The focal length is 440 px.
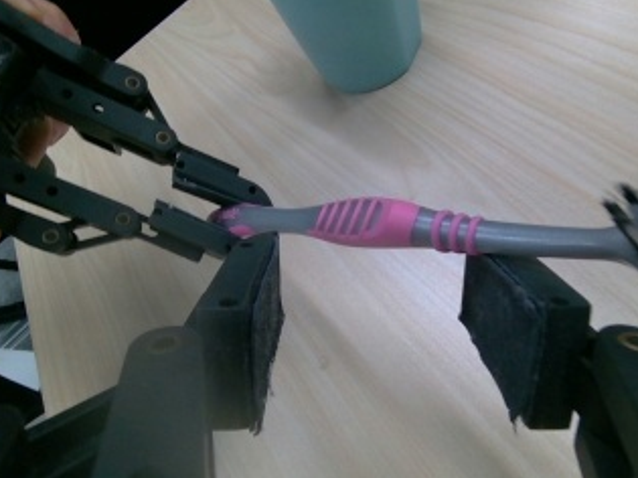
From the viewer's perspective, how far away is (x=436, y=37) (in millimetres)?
278

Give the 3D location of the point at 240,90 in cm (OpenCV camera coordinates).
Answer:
(-6.0, -11.4, 33.9)

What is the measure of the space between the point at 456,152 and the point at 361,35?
85 mm

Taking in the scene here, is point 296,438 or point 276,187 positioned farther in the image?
point 276,187

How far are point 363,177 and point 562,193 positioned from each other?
101 mm

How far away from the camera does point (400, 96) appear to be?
267 millimetres

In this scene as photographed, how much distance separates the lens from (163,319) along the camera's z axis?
262mm

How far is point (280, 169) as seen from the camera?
280mm

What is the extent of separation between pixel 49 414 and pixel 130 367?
0.828 feet

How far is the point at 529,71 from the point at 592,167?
7.1cm

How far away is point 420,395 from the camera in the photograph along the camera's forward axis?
0.596 feet

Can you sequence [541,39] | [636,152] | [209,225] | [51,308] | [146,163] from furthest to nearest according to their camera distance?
[146,163]
[51,308]
[541,39]
[636,152]
[209,225]

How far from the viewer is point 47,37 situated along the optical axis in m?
0.146

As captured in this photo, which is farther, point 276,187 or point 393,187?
point 276,187

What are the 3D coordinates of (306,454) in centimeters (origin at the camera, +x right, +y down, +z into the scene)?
(-0.5, 9.3, 18.9)

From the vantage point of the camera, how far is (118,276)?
0.972 feet

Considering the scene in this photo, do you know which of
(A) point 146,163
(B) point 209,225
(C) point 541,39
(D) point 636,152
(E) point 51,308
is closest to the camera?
(B) point 209,225

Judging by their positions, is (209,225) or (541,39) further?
(541,39)

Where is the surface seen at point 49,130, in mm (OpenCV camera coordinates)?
(-102, -41, 168)

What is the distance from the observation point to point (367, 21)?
236 millimetres

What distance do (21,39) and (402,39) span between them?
191mm

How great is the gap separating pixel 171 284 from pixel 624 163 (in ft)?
0.822

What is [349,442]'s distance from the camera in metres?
0.184
